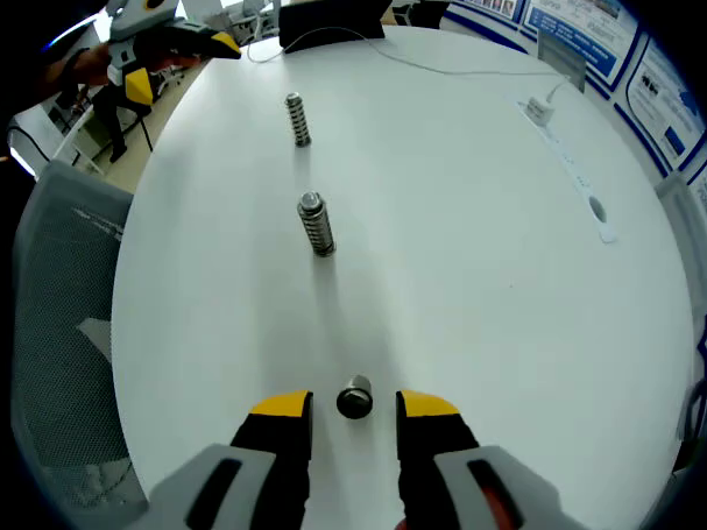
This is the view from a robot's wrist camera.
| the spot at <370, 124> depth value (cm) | 23 |
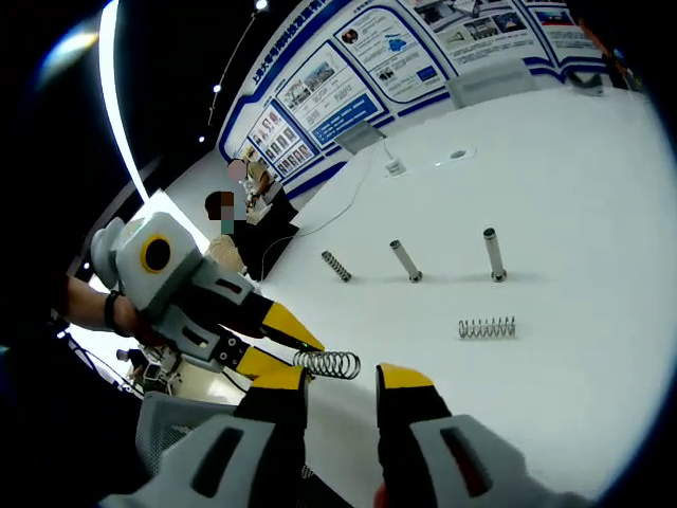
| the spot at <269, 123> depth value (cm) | 275 |
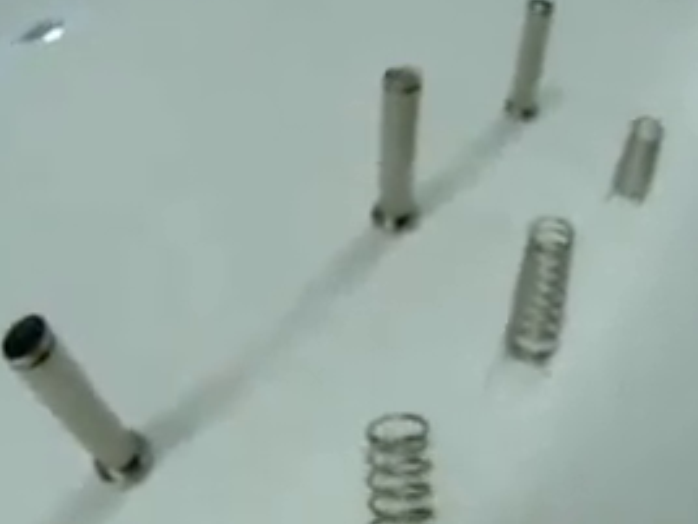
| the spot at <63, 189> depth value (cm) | 22 |
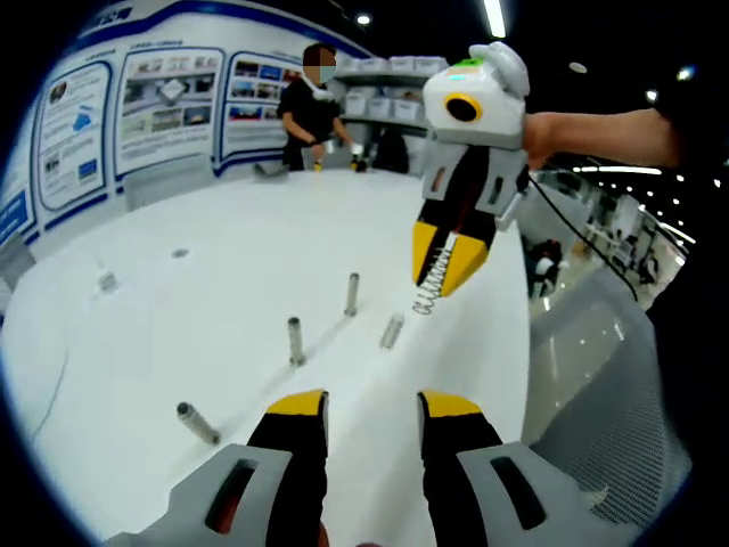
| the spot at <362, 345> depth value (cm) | 27 |
